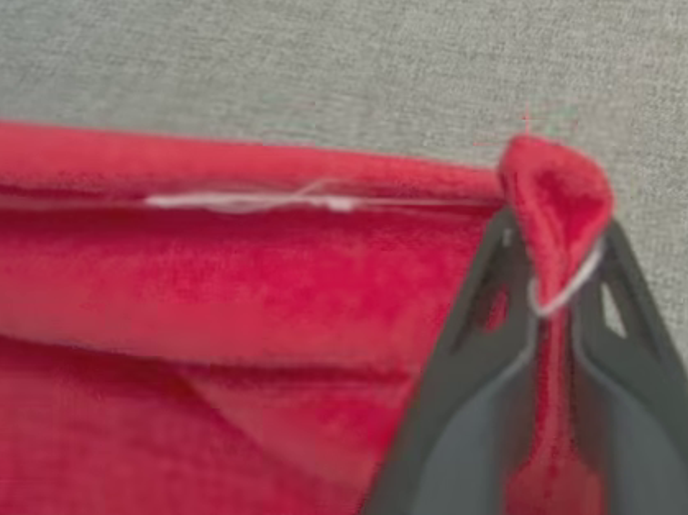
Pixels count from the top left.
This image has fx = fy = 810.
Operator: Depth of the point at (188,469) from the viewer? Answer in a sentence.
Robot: The z-distance from the camera to the point at (188,469) is 17.7 centimeters.
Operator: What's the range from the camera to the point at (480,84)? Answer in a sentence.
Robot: From where the picture was taken, the point at (480,84) is about 20.1 centimeters away.
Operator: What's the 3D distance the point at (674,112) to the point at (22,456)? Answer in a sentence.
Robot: The vector from the point at (674,112) to the point at (22,456) has a length of 16.2 centimeters.
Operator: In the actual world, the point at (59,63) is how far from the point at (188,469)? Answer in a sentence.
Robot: Going straight from the point at (59,63) to the point at (188,469) covers 12.1 centimeters.
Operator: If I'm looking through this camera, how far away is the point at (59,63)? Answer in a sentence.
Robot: Seen from the camera, the point at (59,63) lies at a depth of 23.5 centimeters.
